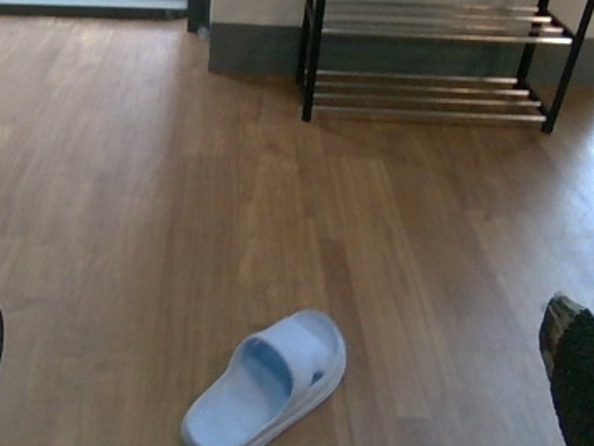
Could you check if the point at column 42, row 118 is closer to the camera than 30 inches? True or false?
false
For my depth test, please say which of the angled slide at column 268, row 385 and the point at column 586, row 222 is the farther object.
the point at column 586, row 222
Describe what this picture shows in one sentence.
A single light blue slide sandal lies on a brown wood-look floor, with a rack with black legs and metal bars standing near the wall behind it and dark gripper tips at the edges of the view.
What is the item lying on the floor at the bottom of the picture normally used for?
Wearing on a foot
Order the point at column 313, row 59 and the point at column 220, row 277 by distance to the camera: which is closest?
the point at column 220, row 277
Work out how far the angled slide at column 268, row 385 is from the point at column 586, row 222.
22.4 inches
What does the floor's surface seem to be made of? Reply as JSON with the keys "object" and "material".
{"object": "floor", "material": "wood or wood-look planks"}
